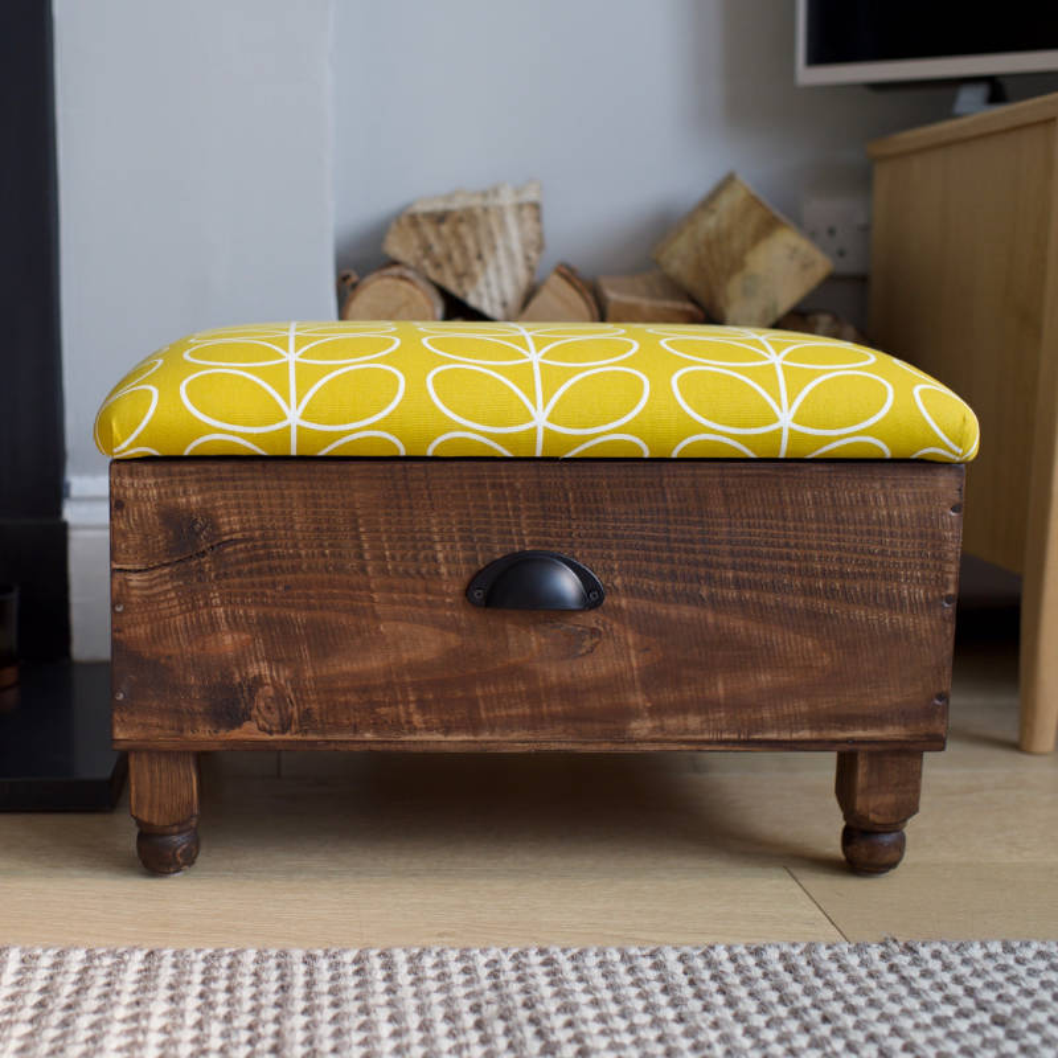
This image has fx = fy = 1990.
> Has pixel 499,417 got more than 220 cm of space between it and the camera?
No.
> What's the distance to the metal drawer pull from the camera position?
132 cm.
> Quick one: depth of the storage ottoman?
133 cm.
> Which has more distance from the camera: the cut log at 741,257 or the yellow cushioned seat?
The cut log.
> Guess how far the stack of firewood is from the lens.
192 cm.
